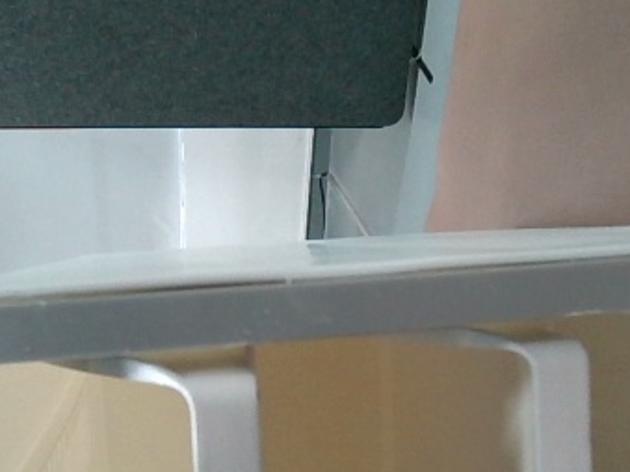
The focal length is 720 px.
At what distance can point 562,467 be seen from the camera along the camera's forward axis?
0.478 ft

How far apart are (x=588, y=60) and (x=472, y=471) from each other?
1.001 feet

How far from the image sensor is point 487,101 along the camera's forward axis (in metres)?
0.532

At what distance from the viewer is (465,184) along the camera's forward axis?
0.571 m

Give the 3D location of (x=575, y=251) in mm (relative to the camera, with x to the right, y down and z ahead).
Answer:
(50, 3, 141)

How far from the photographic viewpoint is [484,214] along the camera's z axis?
1.770ft

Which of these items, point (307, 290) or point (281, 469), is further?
point (281, 469)

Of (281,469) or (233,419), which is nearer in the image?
(233,419)

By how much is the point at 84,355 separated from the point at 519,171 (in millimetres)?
413

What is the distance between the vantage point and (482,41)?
21.35 inches

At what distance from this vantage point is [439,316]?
13.5cm

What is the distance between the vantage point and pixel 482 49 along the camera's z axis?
54.2 cm

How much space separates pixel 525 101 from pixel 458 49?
0.120 metres

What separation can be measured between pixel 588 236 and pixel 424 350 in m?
0.131

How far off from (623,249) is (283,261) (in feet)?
0.217

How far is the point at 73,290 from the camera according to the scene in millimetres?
121

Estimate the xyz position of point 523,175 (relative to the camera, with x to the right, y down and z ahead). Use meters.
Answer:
(0.137, -0.039, 0.484)

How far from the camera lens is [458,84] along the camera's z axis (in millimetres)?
582

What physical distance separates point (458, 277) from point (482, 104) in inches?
16.99

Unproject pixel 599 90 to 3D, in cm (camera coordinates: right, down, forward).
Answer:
(15.4, -7.9, 40.2)
